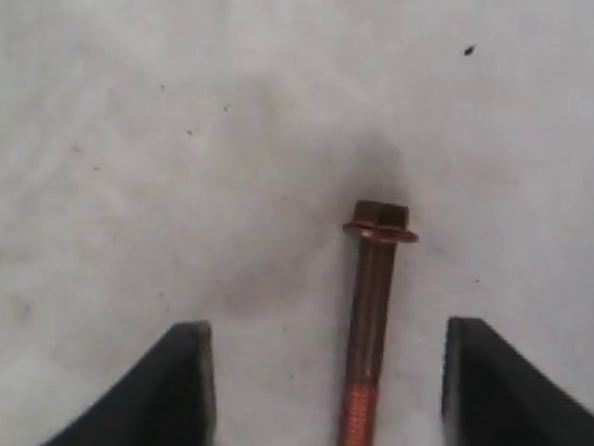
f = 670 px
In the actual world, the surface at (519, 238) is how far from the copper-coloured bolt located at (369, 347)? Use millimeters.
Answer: Approximately 60 millimetres.
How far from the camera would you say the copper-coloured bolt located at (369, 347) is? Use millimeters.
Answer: Approximately 180 millimetres.
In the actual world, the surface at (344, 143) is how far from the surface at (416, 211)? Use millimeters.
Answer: Approximately 29 millimetres.
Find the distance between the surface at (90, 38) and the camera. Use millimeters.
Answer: Approximately 177 millimetres.
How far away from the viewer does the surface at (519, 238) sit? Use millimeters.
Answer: Approximately 201 millimetres.
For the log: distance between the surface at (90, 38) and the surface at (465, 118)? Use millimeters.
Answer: Approximately 109 millimetres.
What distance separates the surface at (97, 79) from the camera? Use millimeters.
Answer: Approximately 177 millimetres.
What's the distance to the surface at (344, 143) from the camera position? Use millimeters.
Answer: Approximately 191 millimetres.
